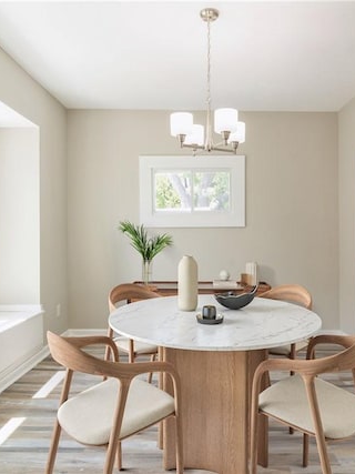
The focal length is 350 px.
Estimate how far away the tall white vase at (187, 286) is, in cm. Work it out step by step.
Endpoints: (187, 255), (187, 311)
Physical size ≈ 31.9 cm
Size in pixels = 311 - 255 = 56 px
Depth = focal length * physical size / size in pixels = 350 * 31.9 / 56 = 199.4 cm
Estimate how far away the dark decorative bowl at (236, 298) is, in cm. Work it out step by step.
Endpoints: (215, 299), (257, 290)
Physical size ≈ 24.9 cm
Size in pixels = sqrt((257 - 215)^2 + (299 - 290)^2) = 43 px
Depth = focal length * physical size / size in pixels = 350 * 24.9 / 43 = 202.7 cm
